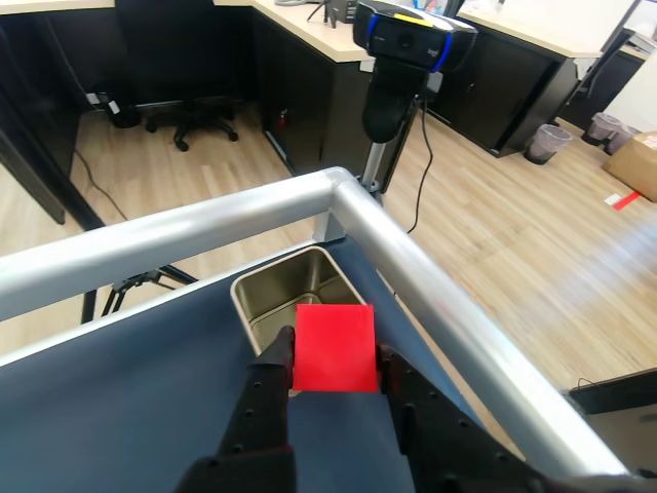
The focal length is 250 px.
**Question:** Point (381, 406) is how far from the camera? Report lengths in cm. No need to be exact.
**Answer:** Approximately 21 cm.

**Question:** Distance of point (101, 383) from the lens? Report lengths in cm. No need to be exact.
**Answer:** The camera is 21 cm from point (101, 383).

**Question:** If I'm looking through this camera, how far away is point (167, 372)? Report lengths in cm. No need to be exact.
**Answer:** 21 cm, roughly.

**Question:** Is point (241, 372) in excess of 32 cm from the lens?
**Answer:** no

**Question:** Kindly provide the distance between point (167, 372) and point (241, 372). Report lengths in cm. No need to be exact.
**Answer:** It comes to 6 cm.

